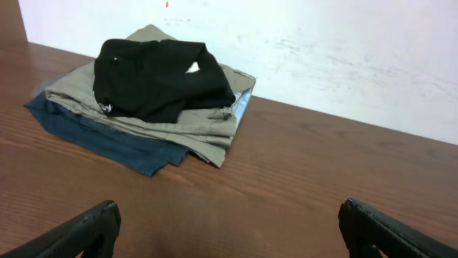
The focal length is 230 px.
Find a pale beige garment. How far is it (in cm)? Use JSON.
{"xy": [204, 127], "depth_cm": 33.6}
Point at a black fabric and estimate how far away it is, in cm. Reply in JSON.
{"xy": [145, 88], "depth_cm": 33.4}
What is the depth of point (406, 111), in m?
0.59
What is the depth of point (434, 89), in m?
0.56
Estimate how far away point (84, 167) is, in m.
0.30
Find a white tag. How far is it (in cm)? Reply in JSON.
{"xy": [193, 69], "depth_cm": 41.4}
